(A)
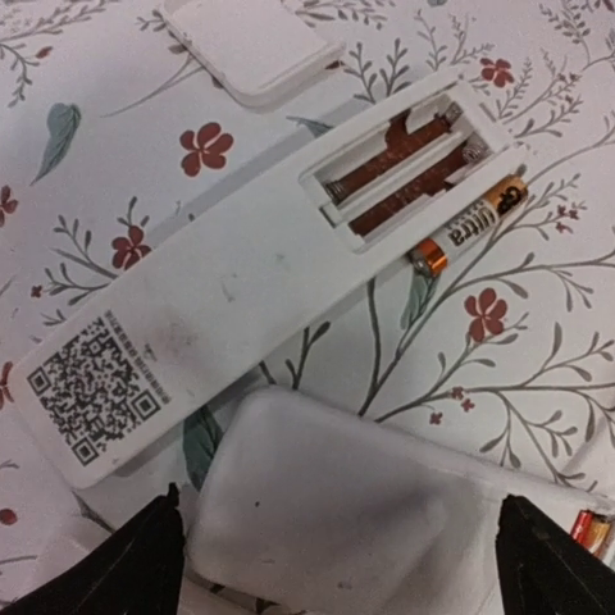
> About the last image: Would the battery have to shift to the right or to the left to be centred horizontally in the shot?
left
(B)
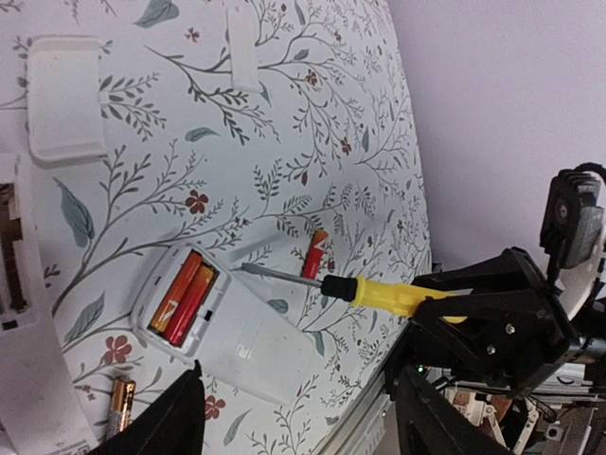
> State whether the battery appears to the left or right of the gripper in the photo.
left
